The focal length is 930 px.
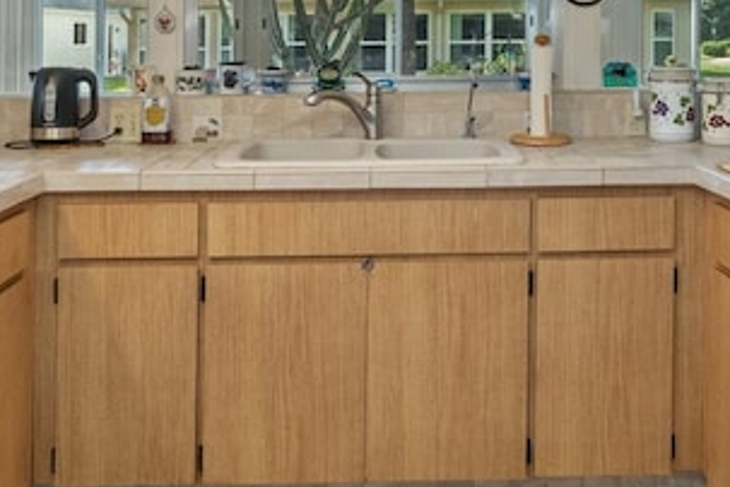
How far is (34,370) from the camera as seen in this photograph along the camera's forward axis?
8.06ft

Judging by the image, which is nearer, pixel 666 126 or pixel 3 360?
pixel 3 360

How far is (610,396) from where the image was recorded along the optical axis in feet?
8.18

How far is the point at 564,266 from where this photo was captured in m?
2.44

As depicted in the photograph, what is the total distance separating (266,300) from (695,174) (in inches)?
45.4

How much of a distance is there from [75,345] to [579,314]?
4.27ft

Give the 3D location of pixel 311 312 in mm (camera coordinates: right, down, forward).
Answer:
(-134, 172, 2443)

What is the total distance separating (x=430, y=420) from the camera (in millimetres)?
2493

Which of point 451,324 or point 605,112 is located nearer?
point 451,324

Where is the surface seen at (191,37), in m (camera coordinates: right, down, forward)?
(-0.58, -0.70, 3.12)

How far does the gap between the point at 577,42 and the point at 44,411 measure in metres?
1.97

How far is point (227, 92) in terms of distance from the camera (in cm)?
307

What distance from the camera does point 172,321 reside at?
96.0 inches

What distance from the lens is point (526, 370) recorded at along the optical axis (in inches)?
97.8

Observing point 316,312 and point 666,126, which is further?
point 666,126

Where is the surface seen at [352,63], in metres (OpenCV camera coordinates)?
(-0.04, -0.63, 3.20)

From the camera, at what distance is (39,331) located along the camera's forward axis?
2446 millimetres

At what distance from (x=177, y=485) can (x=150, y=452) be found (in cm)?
12

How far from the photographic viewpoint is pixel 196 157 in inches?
103

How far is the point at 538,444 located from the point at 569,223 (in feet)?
1.94

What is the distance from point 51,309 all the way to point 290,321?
0.60 metres
